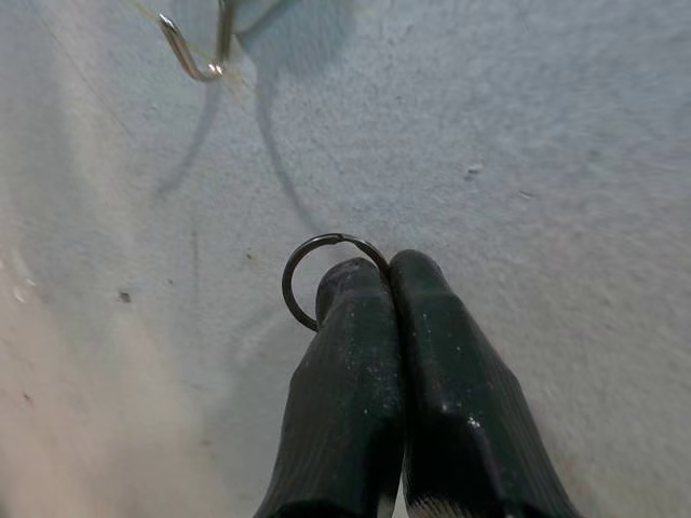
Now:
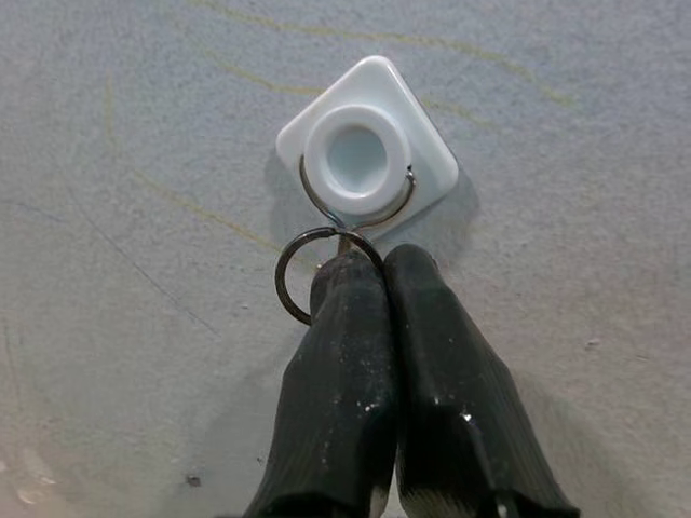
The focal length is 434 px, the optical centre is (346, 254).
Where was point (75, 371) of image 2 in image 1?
[34, 174]
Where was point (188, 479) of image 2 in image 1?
[120, 294]
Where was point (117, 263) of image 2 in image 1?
[52, 51]
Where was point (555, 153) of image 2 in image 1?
out of view
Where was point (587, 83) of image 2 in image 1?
out of view
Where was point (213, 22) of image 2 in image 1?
out of view
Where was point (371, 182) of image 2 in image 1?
out of view
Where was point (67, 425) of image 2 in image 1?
[35, 229]
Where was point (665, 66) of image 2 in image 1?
out of view
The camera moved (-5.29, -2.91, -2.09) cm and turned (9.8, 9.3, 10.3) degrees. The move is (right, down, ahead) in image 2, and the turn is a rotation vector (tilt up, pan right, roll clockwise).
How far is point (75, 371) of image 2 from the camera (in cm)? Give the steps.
In image 1: (34, 174)
Lens distortion: small
Corrected for the turn = (34, 174) rotated by (-9.8, -9.3, -10.3) degrees = (-89, 314)
Parallax in x = -89 - 75 = -164 px
Pixels from centre = -89 - 346 = -435 px
Depth = (focal length · move right - pixels from centre · move ahead) / parallax = (434 · (-5.29) - (-435) · (-2.09)) / (-164) = (-2295.86 - 909.15) / (-164) = -3205.01 / (-164) = 19.5 cm
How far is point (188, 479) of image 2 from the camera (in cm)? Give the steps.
In image 1: (120, 294)
Lens distortion: small
Corrected for the turn = (120, 294) rotated by (-9.8, -9.3, -10.3) degrees = (29, 433)
Parallax in x = 29 - 188 = -159 px
Pixels from centre = 29 - 346 = -317 px
Depth = (focal length · move right - pixels from centre · move ahead) / parallax = (434 · (-5.29) - (-317) · (-2.09)) / (-159) = (-2295.86 - 662.53) / (-159) = -2958.39 / (-159) = 18.6 cm
